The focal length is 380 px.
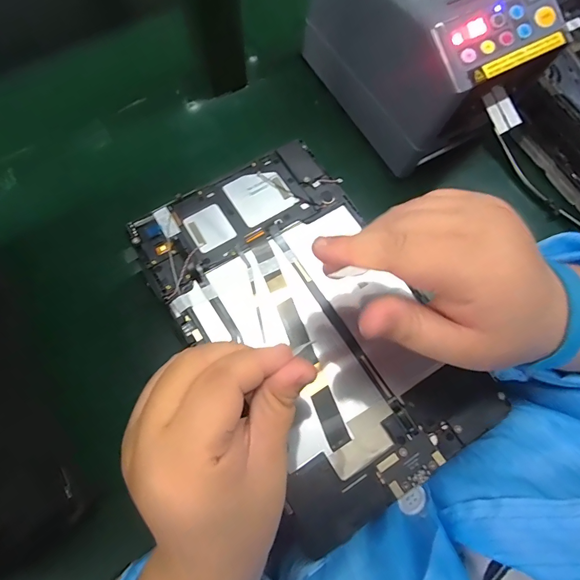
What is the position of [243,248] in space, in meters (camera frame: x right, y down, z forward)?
(-0.032, -0.029, 0.259)

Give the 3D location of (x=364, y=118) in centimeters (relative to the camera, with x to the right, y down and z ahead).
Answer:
(7.1, -16.4, 36.4)

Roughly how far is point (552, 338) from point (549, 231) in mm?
238

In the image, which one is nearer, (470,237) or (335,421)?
(470,237)

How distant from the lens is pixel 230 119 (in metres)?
0.40

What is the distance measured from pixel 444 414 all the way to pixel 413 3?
0.28 meters

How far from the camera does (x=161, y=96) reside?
1.305 feet

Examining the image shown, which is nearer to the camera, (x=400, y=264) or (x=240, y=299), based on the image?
(x=400, y=264)

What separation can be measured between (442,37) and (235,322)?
238mm

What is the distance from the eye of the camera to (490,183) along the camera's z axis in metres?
0.38

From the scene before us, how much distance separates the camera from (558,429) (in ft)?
0.72

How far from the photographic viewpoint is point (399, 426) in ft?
0.73

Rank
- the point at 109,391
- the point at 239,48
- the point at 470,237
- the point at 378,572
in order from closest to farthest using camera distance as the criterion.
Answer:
the point at 470,237, the point at 378,572, the point at 109,391, the point at 239,48

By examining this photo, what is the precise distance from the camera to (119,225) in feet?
1.15

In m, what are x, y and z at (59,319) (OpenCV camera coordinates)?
(-0.176, 0.023, 0.286)

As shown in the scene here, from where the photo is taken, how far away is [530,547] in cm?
17.1

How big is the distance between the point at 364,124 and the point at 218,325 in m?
0.25

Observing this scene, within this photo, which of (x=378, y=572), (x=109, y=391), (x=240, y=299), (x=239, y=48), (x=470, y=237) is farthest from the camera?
(x=239, y=48)

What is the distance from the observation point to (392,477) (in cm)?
21.4

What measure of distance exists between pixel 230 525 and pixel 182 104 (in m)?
0.39

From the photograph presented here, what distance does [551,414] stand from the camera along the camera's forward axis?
22.8 centimetres

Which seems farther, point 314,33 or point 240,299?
point 314,33

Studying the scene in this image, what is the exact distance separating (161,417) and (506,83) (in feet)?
1.13
